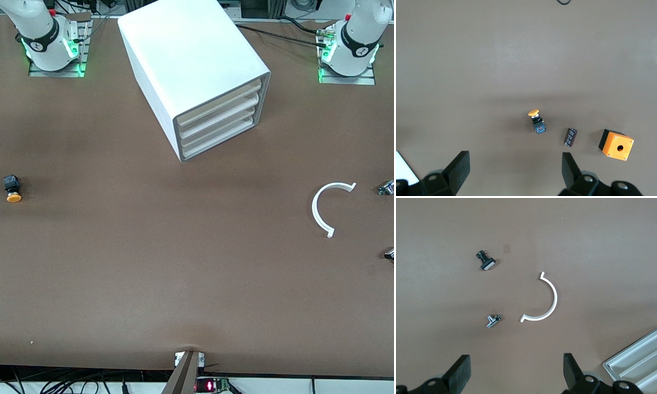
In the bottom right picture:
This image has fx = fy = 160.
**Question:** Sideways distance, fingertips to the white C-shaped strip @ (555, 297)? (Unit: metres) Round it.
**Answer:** 0.11 m right

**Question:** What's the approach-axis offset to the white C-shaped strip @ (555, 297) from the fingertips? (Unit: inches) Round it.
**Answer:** 16 in

